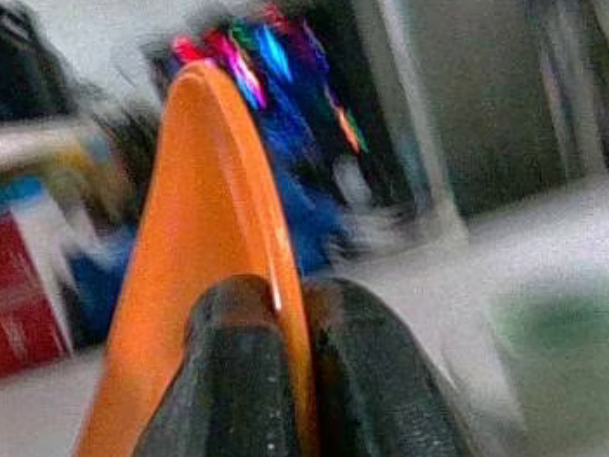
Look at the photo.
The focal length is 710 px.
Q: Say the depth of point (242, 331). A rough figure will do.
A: 7 centimeters
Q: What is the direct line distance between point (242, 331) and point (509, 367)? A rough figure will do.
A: 38 centimeters
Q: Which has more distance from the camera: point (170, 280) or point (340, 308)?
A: point (170, 280)
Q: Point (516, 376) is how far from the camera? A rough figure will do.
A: 42 centimeters
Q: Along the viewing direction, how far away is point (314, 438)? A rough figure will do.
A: 7 centimeters
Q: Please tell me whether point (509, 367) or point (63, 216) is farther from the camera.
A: point (63, 216)
